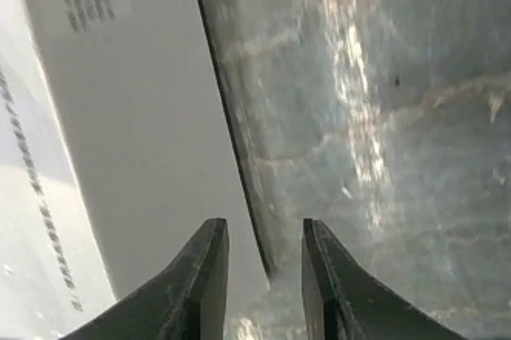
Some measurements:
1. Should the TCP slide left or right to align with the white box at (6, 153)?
Left.
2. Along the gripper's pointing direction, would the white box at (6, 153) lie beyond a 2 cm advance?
Yes.
